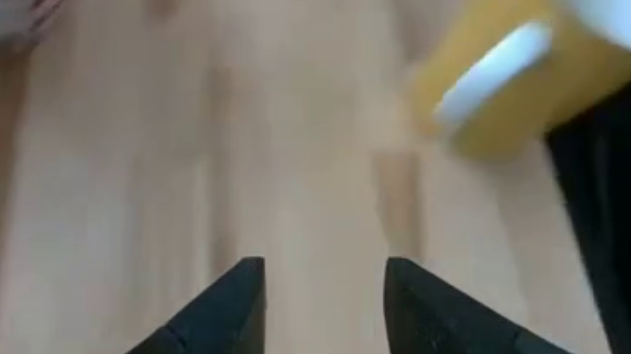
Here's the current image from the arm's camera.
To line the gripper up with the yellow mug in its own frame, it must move 4 centimetres up.
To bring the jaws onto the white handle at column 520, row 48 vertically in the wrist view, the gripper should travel 3 centimetres up.
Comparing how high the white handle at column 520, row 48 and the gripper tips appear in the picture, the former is higher.
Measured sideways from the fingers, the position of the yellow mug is 11 centimetres to the right.
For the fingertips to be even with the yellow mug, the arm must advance 15 centimetres.
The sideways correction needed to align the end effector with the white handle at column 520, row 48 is 9 centimetres to the right.
